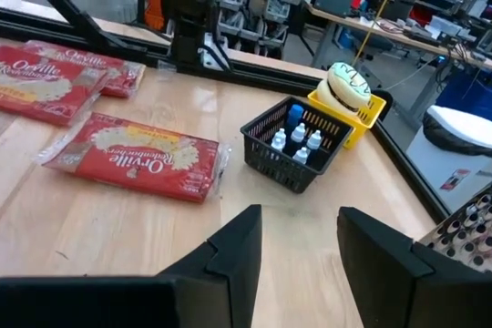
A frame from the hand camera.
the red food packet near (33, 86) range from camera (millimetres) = 361
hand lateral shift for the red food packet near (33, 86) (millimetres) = left by 305
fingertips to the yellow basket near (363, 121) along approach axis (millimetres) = 383
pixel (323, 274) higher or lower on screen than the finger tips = lower
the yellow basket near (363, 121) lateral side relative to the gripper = right
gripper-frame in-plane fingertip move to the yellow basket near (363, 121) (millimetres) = right by 141; down by 45
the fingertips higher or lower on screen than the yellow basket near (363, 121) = lower
